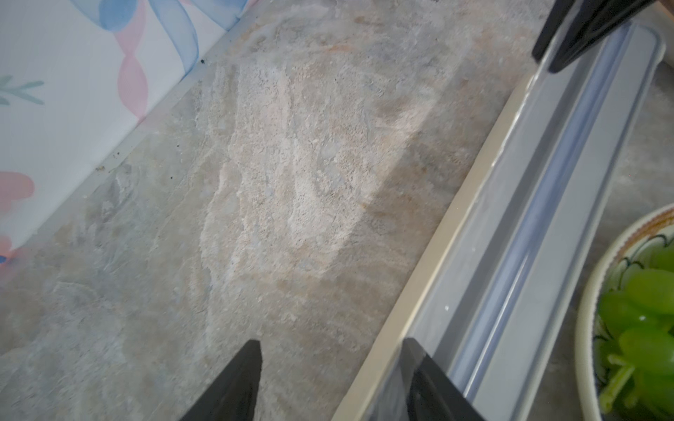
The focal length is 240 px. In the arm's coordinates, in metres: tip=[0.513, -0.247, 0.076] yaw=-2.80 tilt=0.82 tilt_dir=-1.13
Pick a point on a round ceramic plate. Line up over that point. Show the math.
Round ceramic plate: pixel (607, 276)
Going straight down, the gripper lands at: (342, 330)
Error right in the picture ≈ 0.144 m
Error up in the picture ≈ 0.028 m
Picture right, in the arm's axes = (cos(yaw), sin(yaw)) = (cos(-2.80), sin(-2.80)) = (-0.942, -0.335)
Picture up, in the arm's axes = (-sin(yaw), cos(yaw)) = (0.335, -0.942)
Move = error right × picture right + error up × picture up = 0.144 × (-0.942, -0.335) + 0.028 × (0.335, -0.942) = (-0.126, -0.075) m
Target = tip + move = (0.513, -0.247) + (-0.126, -0.075) = (0.387, -0.322) m
Length of the move = √((-0.126)² + (-0.075)²) = 0.147 m
Lined up before moving (within 0.02 m)? 0.147 ≥ 0.02, so no
